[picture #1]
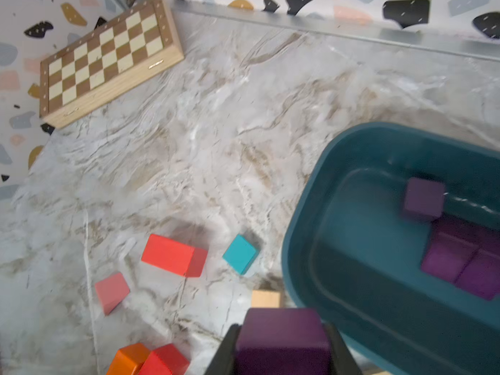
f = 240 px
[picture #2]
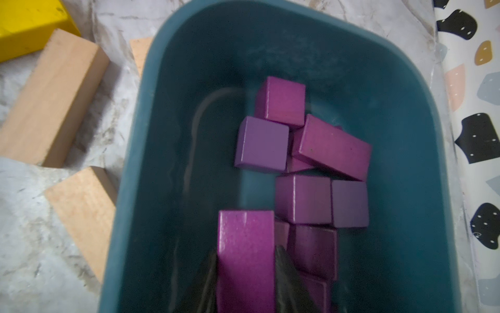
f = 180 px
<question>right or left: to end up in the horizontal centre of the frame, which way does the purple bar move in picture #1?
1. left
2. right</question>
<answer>1. left</answer>
